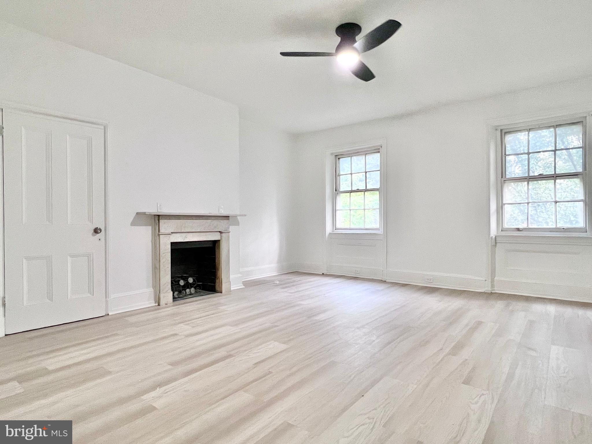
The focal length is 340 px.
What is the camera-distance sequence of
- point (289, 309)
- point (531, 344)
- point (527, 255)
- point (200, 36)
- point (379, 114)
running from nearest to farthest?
point (531, 344) → point (200, 36) → point (289, 309) → point (527, 255) → point (379, 114)

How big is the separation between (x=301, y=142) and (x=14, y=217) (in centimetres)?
509

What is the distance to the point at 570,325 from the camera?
3354 mm

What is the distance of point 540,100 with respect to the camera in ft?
15.1

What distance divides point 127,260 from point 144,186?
0.90 m

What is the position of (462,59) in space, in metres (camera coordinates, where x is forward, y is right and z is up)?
(3.82, 1.85, 1.81)

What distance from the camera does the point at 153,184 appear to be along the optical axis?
13.9ft

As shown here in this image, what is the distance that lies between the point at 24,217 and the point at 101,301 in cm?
113

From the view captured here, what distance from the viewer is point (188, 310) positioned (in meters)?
3.98

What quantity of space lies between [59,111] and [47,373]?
8.21 ft

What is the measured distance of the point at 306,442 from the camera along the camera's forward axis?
1559 mm

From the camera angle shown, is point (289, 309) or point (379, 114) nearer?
point (289, 309)

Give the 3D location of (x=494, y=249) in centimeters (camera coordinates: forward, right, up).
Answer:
(498, 287, -40)

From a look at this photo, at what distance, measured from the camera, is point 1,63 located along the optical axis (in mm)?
3092

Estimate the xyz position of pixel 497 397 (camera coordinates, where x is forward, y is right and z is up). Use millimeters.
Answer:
(1980, 1161, -1009)

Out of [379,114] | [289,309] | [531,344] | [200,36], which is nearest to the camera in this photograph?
[531,344]

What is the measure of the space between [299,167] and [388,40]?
3920mm

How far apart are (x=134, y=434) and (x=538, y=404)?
6.96ft

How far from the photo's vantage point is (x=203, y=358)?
255 cm

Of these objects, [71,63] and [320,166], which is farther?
[320,166]

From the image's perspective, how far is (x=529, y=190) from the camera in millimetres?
4805

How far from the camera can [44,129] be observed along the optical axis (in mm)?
3361

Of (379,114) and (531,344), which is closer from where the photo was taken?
(531,344)
